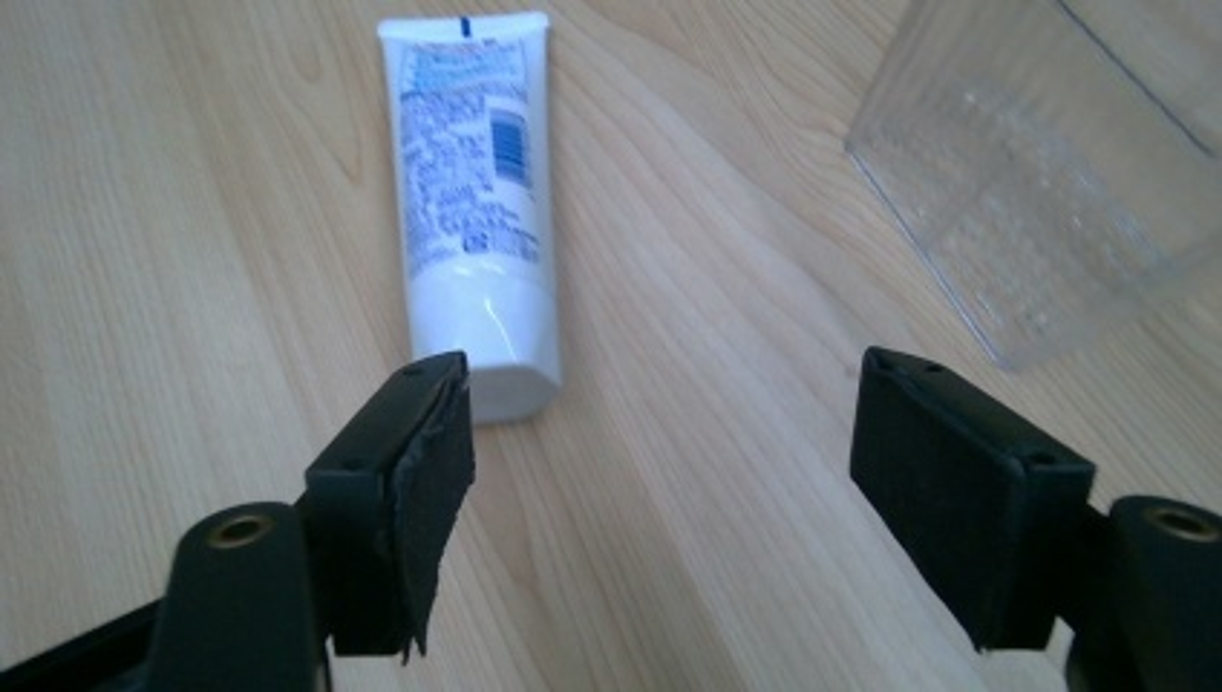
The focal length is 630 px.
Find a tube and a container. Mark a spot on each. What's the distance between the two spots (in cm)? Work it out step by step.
Tube: pixel (476, 217), depth ≈ 16.6 cm
Container: pixel (1044, 160), depth ≈ 15.4 cm
Gap in the image plane ≈ 14.4 cm
Depth gap = 16.6 − 15.4 = 1.2 cm
Straight-line distance = √(gap in the image plane² + depth gap²) = √(14.4² + 1.2²) = 14.4 cm
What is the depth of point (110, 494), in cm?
16.7
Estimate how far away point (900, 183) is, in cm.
20.5
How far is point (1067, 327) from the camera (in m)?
0.166
